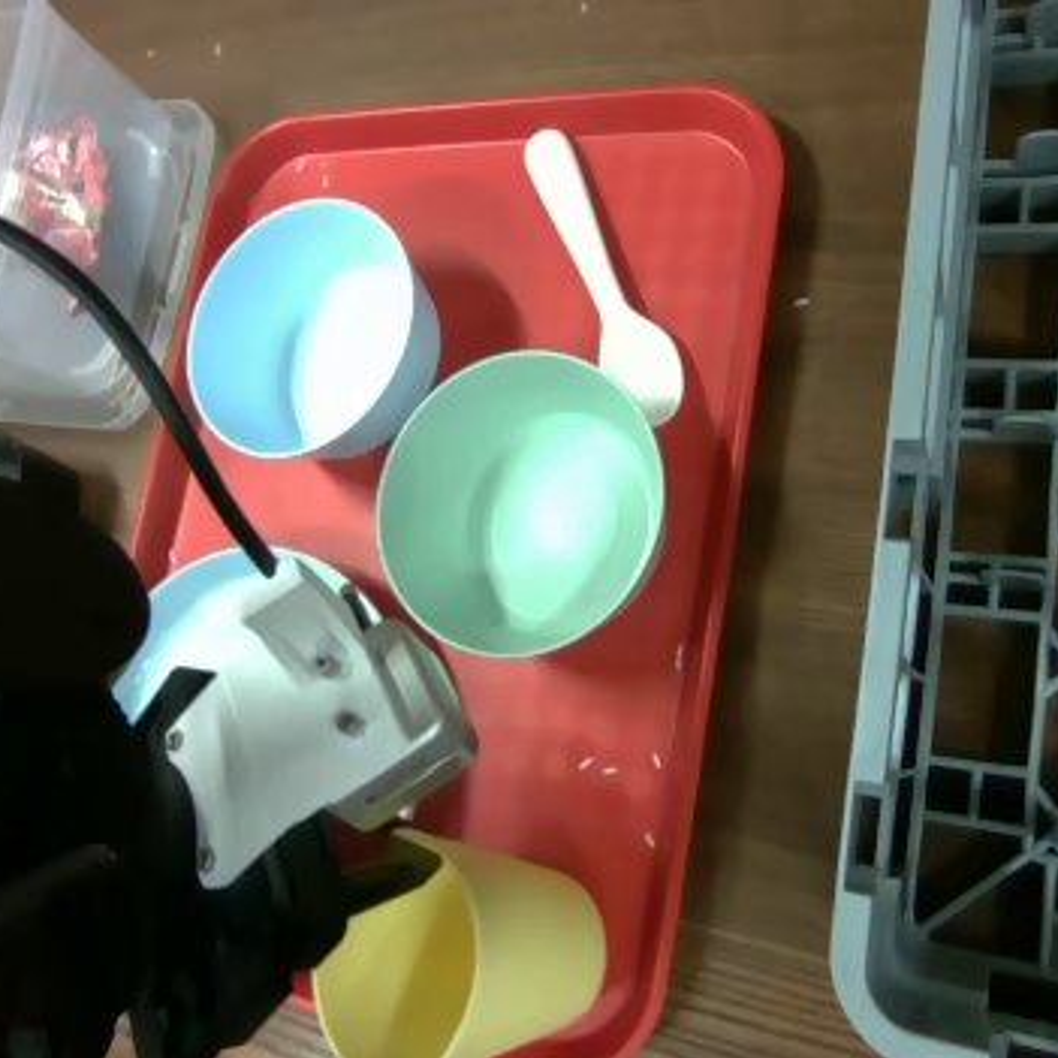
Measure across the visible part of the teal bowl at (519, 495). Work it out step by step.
Actual span ≈ 12.1 cm
Edge pixels: (519, 351), (519, 655)
Span in the image = 655 − 351 = 304 px
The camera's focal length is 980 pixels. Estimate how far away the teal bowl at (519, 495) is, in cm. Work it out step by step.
Depth = focal length × actual span / span in the image = 980 × 12.1 / 304 = 39.0 cm
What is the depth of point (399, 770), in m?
0.250
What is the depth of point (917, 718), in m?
0.330
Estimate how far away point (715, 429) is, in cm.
39.8
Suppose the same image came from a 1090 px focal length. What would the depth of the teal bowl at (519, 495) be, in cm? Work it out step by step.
Depth = focal length × actual span / span in the image = 1090 × 12.1 / 304 = 43.4 cm
